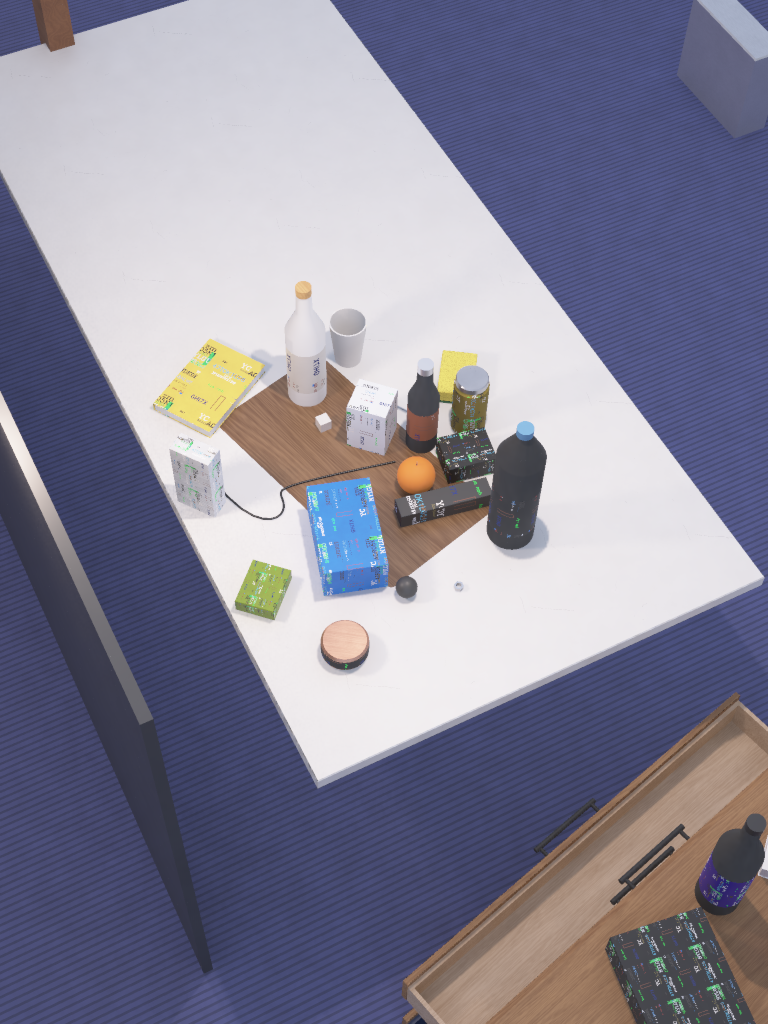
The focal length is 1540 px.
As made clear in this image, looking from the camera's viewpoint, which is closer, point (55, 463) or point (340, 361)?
point (340, 361)

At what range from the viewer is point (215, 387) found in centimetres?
299.6

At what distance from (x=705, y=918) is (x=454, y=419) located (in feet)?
3.360

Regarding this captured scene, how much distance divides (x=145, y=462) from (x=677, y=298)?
1.444m

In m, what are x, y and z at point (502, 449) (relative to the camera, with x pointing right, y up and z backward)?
(0.203, 0.107, -2.637)

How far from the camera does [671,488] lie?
9.529ft

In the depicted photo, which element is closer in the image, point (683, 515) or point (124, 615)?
point (683, 515)

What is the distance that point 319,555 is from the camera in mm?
2720

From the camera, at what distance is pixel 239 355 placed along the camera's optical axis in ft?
9.981

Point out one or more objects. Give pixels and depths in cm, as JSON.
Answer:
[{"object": "box", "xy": [347, 536], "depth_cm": 274.0}]

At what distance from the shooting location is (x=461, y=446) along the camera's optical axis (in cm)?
289.2

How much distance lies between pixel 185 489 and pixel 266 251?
2.173ft

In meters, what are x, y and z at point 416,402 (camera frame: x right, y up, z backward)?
(0.060, 0.201, -2.822)

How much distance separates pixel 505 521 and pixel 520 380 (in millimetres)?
409

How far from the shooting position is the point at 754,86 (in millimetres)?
4202

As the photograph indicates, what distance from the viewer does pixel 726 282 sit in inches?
159.04

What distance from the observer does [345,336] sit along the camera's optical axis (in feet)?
9.711

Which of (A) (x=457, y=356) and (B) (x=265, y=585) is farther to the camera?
(A) (x=457, y=356)
